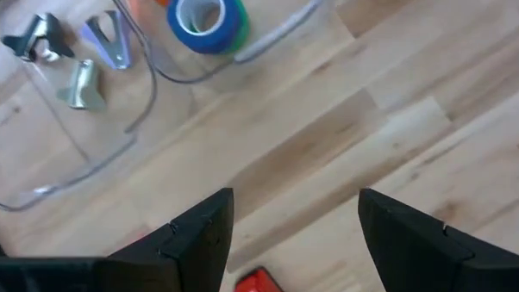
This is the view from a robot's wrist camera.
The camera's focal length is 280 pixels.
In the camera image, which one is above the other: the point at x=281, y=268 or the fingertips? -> The fingertips
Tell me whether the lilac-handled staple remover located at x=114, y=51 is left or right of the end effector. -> Left
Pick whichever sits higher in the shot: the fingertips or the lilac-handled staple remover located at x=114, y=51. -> The lilac-handled staple remover located at x=114, y=51
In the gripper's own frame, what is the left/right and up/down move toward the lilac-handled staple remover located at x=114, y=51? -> Left 182 millimeters / up 60 millimeters
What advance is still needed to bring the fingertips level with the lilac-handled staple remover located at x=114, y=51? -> 226 millimeters
